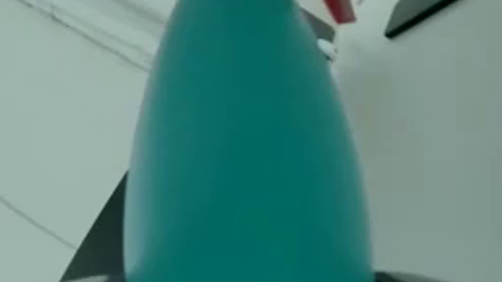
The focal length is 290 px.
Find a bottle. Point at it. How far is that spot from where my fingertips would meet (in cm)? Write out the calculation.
Where the fingertips would meet: pixel (262, 266), depth ≈ 11.0 cm
Bottle: pixel (248, 242), depth ≈ 6.8 cm
Forward = object depth − fingertip depth = 6.8 − 11.0 = -4.2 cm
Right of the fingertips ≈ -0.7 cm
Down from the fingertips ≈ -2.7 cm
Distance = √(forward² + right² + down²) = √((-4.2)² + (-0.7)² + (-2.7)²) = 5.0 cm
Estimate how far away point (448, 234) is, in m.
0.174
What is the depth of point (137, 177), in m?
0.080
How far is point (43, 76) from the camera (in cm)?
68.3
